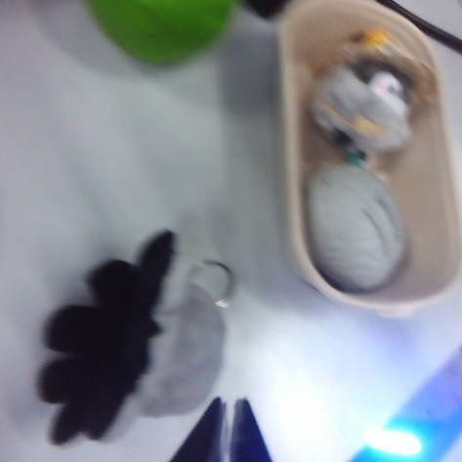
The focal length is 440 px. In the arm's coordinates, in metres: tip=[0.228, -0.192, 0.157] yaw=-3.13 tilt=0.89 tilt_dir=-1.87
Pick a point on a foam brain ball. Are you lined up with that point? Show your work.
Foam brain ball: pixel (354, 217)
Going straight down, the gripper lands at: (169, 394)
Error right in the image ≈ 0.086 m
Error up in the image ≈ 0.087 m
Image right, in the arm's axes = (cos(yaw), sin(yaw)) = (cos(-3.13), sin(-3.13)) = (-1.000, -0.012)
Image up, in the arm's axes = (-sin(yaw), cos(yaw)) = (0.012, -1.000)
Move = error right × image right + error up × image up = 0.086 × (-1.000, -0.012) + 0.087 × (0.012, -1.000) = (-0.085, -0.088) m
Goal = tip + move = (0.228, -0.192) + (-0.085, -0.088) = (0.143, -0.280) m
Distance to move = √((-0.085)² + (-0.088)²) = 0.122 m
Lined up (within 0.02 m)? 0.122 ≥ 0.02, so no
